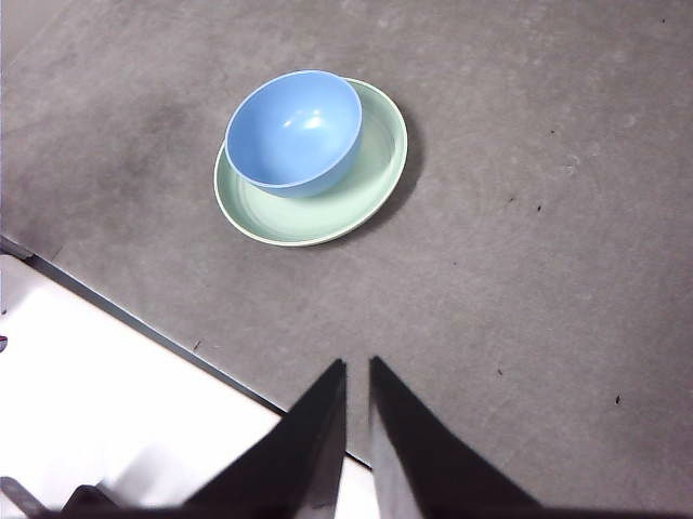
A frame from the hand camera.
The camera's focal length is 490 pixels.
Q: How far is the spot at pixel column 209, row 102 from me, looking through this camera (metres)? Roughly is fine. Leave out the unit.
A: 0.58
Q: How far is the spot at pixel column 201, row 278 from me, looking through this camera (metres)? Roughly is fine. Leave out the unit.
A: 0.48
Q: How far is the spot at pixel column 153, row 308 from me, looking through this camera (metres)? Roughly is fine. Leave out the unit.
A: 0.48
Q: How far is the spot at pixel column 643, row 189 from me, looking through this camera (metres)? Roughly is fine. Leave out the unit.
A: 0.41
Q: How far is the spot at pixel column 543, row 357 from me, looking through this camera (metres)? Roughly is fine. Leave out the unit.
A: 0.38
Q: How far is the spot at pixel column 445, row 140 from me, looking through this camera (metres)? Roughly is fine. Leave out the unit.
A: 0.48
